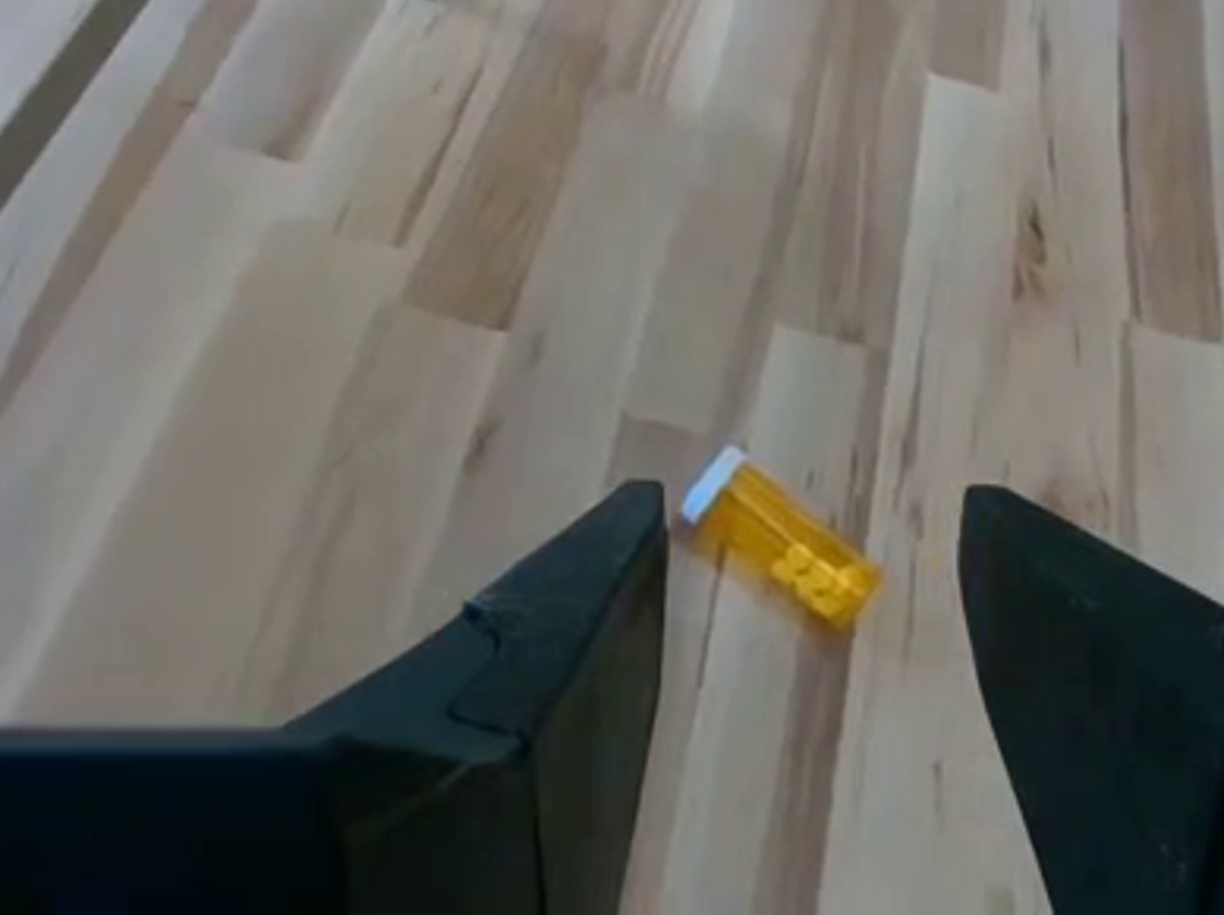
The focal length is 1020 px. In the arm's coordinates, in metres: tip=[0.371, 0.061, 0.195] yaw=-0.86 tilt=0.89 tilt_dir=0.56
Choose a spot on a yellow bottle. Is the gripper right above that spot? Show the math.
Yellow bottle: at (744, 510)
Where the gripper would land: (653, 796)
Gap right in the picture ≈ 0.024 m
Gap up in the picture ≈ 0.080 m
Picture right, in the arm's axes = (cos(yaw), sin(yaw)) = (cos(-0.86), sin(-0.86)) = (0.652, -0.758)
Picture up, in the arm's axes = (-sin(yaw), cos(yaw)) = (0.758, 0.652)
Move = gap right · picture right + gap up · picture up = 0.024 · (0.652, -0.758) + 0.080 · (0.758, 0.652) = (0.076, 0.034) m
Goal = tip + move = (0.371, 0.061) + (0.076, 0.034) = (0.447, 0.095) m
Length of the move = √(0.076² + 0.034²) = 0.083 m
Lined up (within 0.02 m)? 0.083 ≥ 0.02, so no
